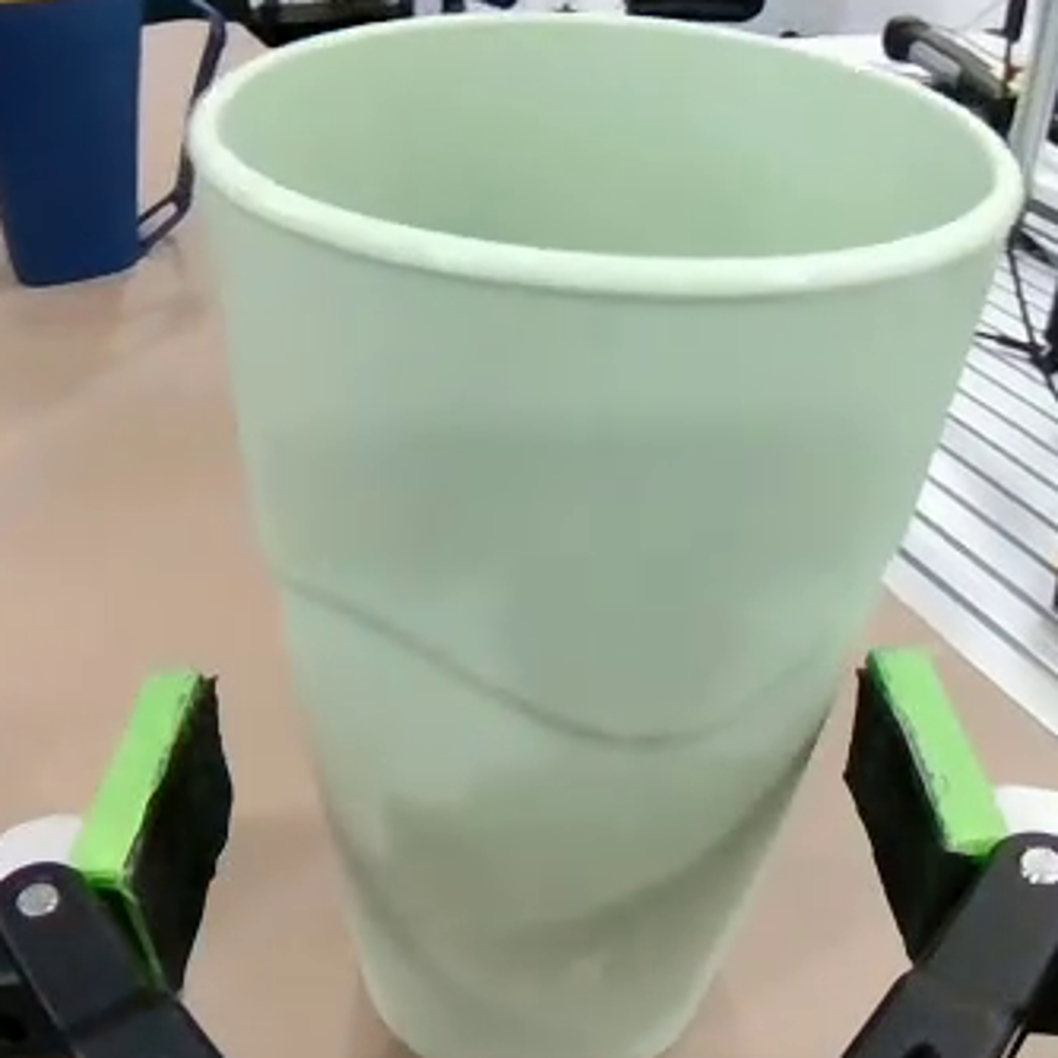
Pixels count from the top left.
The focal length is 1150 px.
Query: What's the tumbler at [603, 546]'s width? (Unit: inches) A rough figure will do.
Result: 3 inches
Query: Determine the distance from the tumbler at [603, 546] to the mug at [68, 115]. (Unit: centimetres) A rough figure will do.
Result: 36 centimetres
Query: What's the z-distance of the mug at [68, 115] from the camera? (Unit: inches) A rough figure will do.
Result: 15 inches
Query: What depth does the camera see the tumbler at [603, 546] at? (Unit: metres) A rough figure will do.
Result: 0.10 metres
